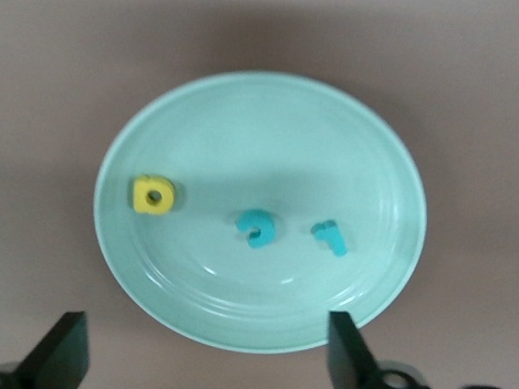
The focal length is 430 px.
Fingertips to the green plate @ x=284, y=145: how far? (Unit: mm)

Looks like 124 millimetres.

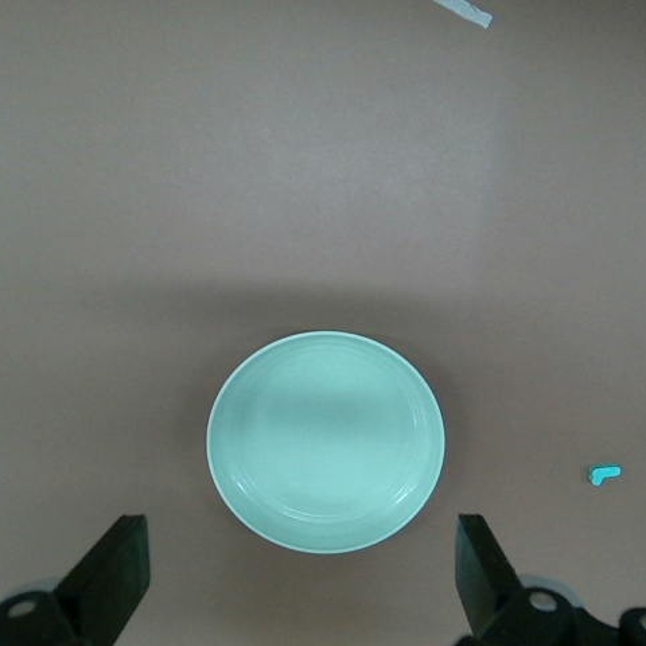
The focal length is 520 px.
Fingertips to the green plate @ x=325, y=431: how far? (Unit: mm)

Looks like 291 millimetres.

